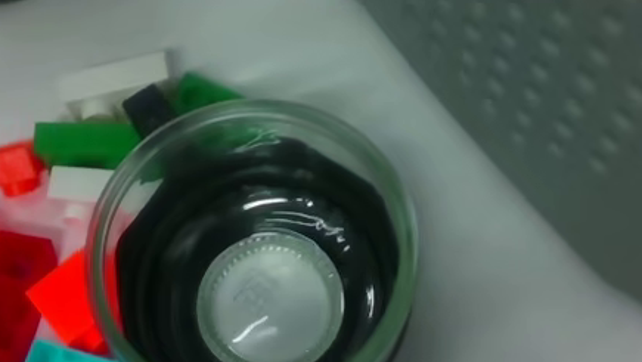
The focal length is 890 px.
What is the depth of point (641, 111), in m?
0.159
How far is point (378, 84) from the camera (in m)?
0.265
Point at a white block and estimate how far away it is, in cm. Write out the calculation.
Pixel: (92, 92)
Endpoints: (61, 100), (168, 75)
Apparent span = sqrt((168 - 61)^2 + (100 - 75)^2) = 110 px
True span ≈ 3.2 cm
Depth = focal length * true span / apparent span = 890 * 3.2 / 110 = 25.9 cm
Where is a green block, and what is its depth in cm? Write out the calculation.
Pixel: (95, 144)
Endpoints: (87, 121), (87, 166)
Apparent span = 166 - 121 = 45 px
True span ≈ 1.3 cm
Depth = focal length * true span / apparent span = 890 * 1.3 / 45 = 25.7 cm
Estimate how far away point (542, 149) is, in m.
0.205
